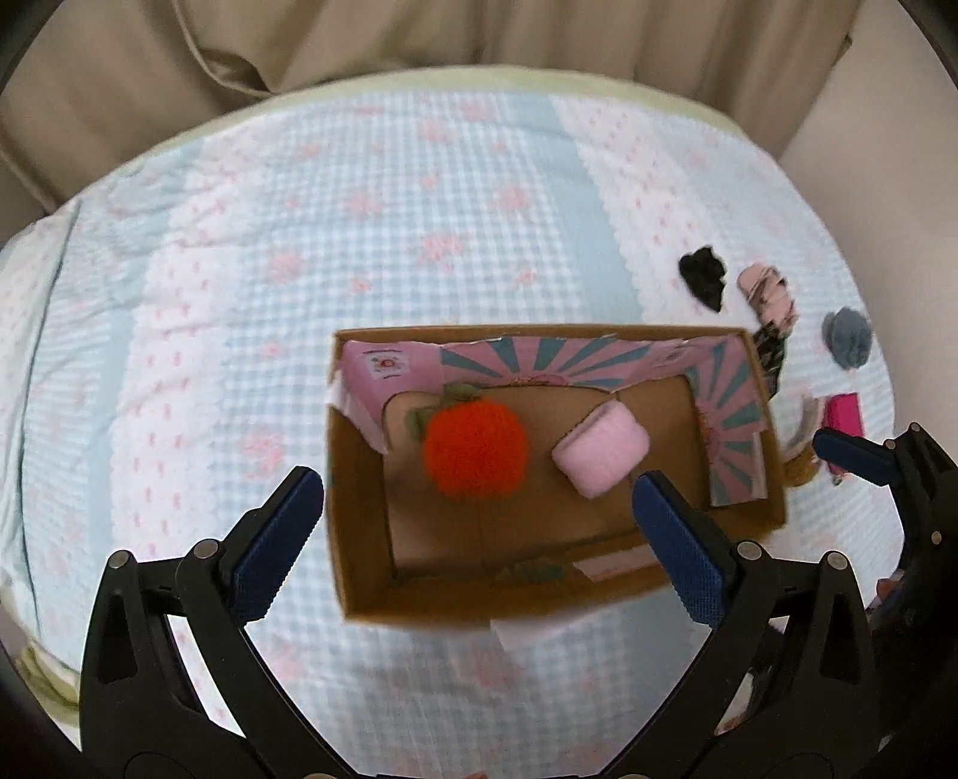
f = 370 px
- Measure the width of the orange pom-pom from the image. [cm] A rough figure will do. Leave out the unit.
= 7
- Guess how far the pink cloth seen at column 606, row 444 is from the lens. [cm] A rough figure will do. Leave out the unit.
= 26
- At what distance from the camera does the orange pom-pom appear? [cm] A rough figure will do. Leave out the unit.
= 23
